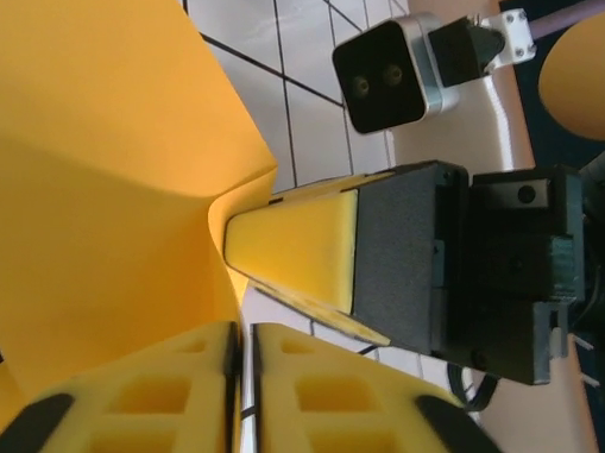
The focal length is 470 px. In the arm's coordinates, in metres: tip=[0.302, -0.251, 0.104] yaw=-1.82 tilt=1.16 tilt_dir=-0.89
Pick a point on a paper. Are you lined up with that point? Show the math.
Paper: pixel (62, 146)
Spot straight below the gripper: (40, 344)
Error right in the image ≈ -0.009 m (as if seen from straight overhead; perspective puts the point's pixel right of the landing spot)
Error up in the image ≈ 0.056 m
Image right, in the arm's axes = (cos(yaw), sin(yaw)) = (cos(-1.82), sin(-1.82)) = (-0.247, -0.969)
Image up, in the arm's axes = (-sin(yaw), cos(yaw)) = (0.969, -0.247)
Move = error right * image right + error up * image up = -0.009 * (-0.247, -0.969) + 0.056 * (0.969, -0.247) = (0.056, -0.005) m
New position = tip + move = (0.302, -0.251) + (0.056, -0.005) = (0.358, -0.256) m
Distance to move = sqrt(0.056^2 + (-0.005)^2) = 0.056 m
Lined up (within 0.02 m)? 0.056 >= 0.02, so no
